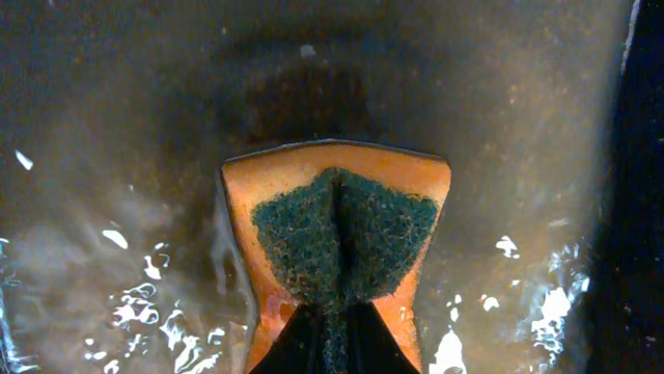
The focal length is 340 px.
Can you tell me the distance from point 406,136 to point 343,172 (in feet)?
0.082

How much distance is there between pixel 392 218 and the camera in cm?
7.7

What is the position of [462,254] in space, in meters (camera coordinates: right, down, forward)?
(0.039, 0.020, 0.102)

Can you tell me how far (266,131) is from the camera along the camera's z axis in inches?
3.47

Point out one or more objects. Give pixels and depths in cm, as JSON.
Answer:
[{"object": "orange sponge", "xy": [337, 235], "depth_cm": 7.9}]

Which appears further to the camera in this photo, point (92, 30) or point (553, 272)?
point (553, 272)

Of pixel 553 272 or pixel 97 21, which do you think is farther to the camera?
pixel 553 272

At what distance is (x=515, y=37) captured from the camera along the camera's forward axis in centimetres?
8.9

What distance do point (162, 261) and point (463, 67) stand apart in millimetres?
98

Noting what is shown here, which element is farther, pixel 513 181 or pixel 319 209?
pixel 513 181

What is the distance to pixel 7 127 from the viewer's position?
8.3 cm

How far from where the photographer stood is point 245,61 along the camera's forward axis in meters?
0.085

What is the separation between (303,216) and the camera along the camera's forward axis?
2.99 inches

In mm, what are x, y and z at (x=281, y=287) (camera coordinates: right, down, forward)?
(-12, 23, 78)

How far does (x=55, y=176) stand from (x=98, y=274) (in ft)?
0.095

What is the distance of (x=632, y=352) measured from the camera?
0.091 m

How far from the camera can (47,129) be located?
8.4 centimetres

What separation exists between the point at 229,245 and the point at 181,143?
0.100 feet
